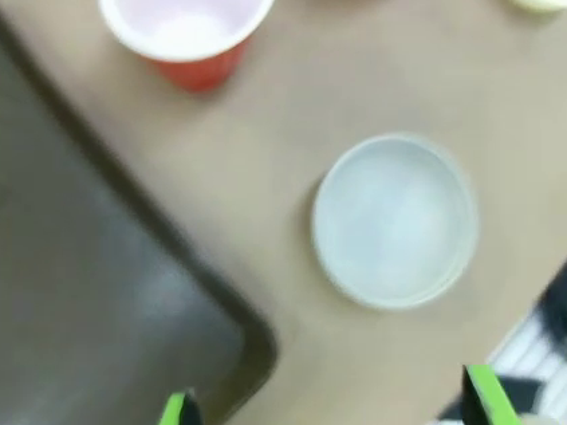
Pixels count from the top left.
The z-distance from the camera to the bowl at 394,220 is 35.7 cm.
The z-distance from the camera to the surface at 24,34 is 32.5 cm.
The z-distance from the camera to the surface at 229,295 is 32.2 cm.
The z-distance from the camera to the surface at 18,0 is 32.4 cm.
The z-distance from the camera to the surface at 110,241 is 32.9 cm.
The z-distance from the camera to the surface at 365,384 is 34.9 cm.
